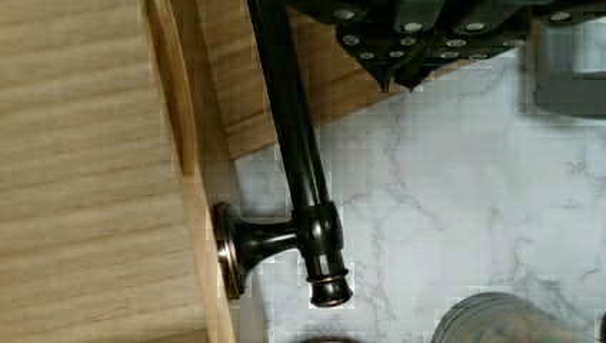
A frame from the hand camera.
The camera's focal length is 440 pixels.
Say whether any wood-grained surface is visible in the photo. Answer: Yes, there is a wood-grained surface in view.
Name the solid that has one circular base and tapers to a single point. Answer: a cone
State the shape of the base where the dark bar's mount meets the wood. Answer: round disc
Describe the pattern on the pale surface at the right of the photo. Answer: grey marble-like veins
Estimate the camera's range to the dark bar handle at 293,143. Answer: 24.4 cm
